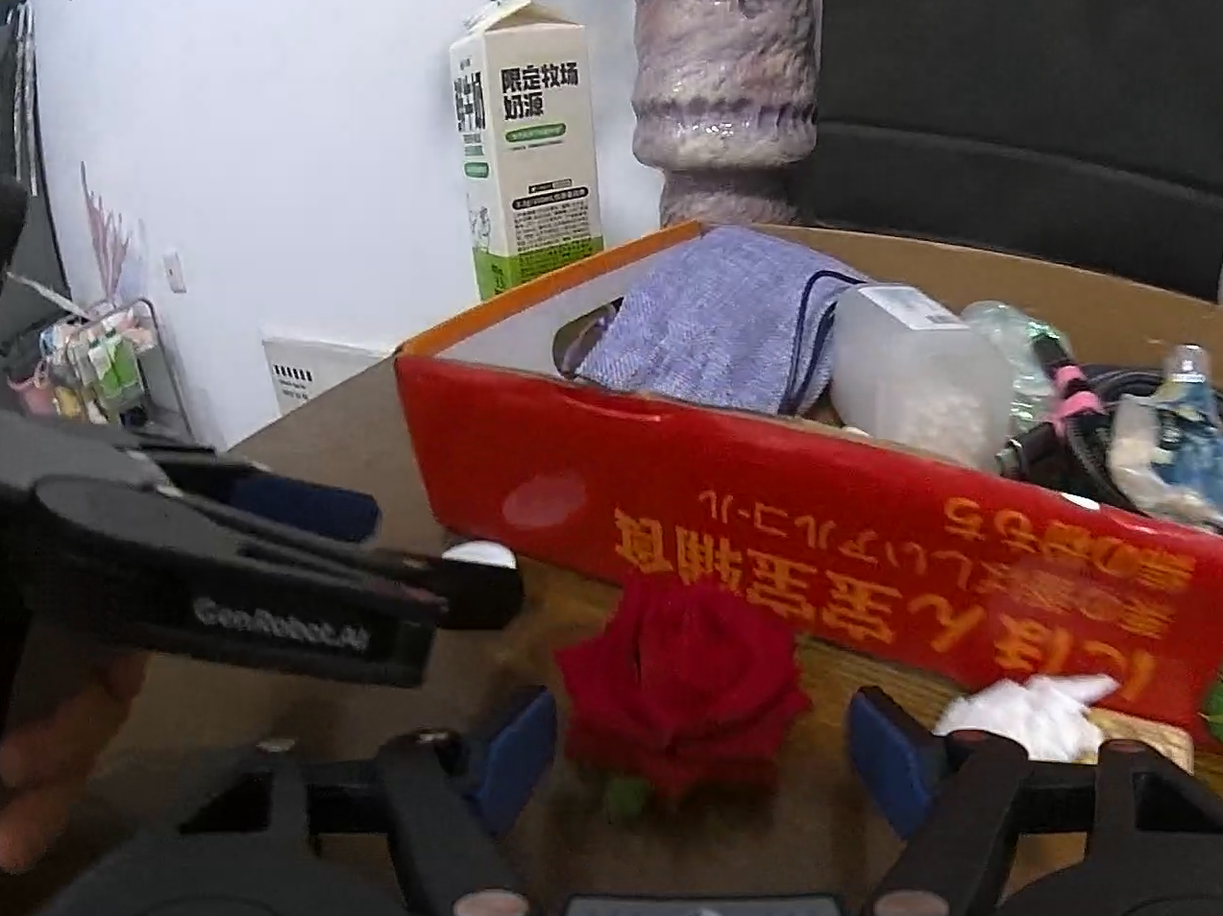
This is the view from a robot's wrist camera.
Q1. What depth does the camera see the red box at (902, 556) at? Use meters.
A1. 0.166 m.

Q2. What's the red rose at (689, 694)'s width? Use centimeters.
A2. 5.3 cm.

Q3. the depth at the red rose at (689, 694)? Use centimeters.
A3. 15.2 cm.

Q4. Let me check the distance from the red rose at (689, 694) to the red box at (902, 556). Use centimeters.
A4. 6.0 cm.

